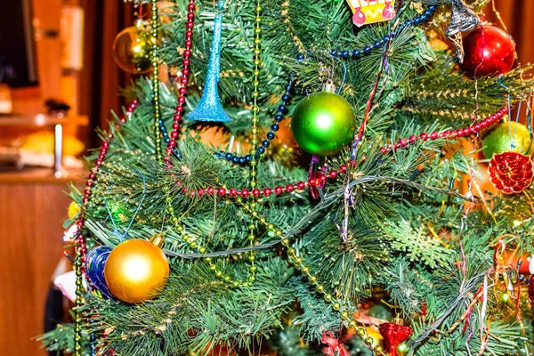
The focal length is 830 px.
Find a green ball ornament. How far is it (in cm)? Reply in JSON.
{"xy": [323, 124], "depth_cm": 76.2}
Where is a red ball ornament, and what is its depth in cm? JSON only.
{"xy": [488, 52], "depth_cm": 87.7}
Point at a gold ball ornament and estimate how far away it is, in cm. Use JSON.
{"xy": [137, 270], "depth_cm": 76.6}
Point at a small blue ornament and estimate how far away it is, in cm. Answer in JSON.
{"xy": [98, 269], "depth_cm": 81.5}
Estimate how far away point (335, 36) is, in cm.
87.5
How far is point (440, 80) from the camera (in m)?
0.920
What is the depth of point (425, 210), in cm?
96.8
